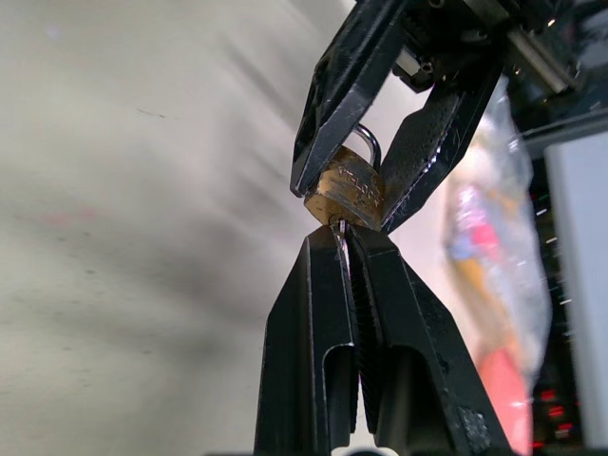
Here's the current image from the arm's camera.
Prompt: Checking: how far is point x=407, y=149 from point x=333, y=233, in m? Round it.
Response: Estimated: 0.05 meters.

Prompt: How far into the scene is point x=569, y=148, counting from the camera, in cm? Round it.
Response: Estimated at 90 centimeters.

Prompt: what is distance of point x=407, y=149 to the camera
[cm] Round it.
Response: Maybe 12 centimeters.

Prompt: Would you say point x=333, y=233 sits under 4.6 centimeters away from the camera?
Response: No

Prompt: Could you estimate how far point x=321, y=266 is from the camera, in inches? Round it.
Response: It's 3 inches away.

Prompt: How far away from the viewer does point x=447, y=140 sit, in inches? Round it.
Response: I'd say 4 inches.

